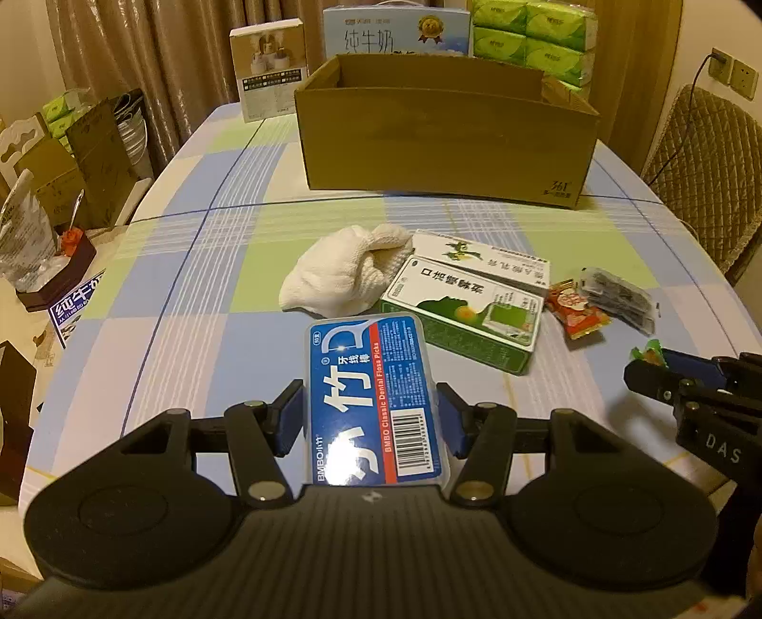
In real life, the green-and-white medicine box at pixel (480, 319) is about 0.112 m long.
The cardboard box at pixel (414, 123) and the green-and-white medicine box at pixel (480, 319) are 0.217 m apart.
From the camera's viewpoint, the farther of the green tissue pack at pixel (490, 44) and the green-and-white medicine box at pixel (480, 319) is the green tissue pack.
